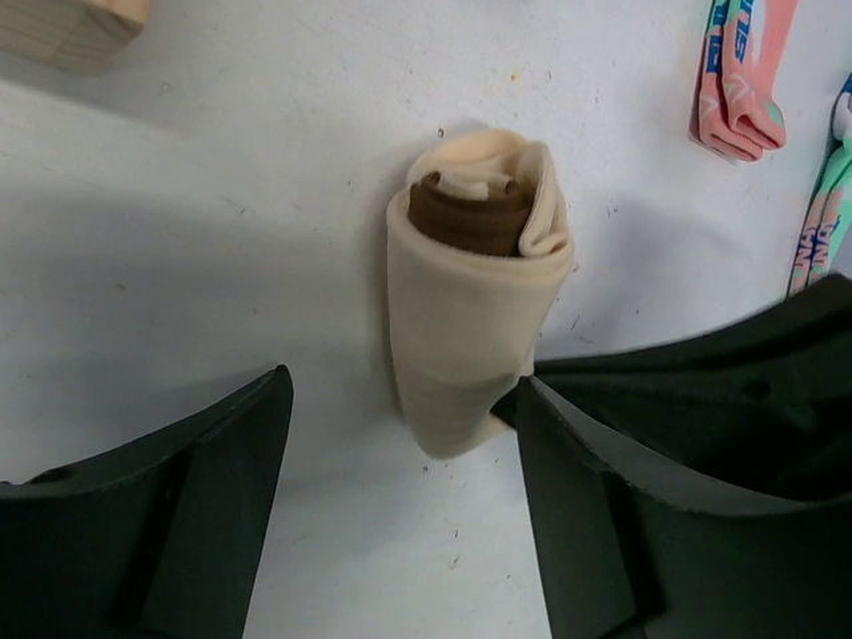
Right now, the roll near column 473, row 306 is 3 cm from the gripper tips.
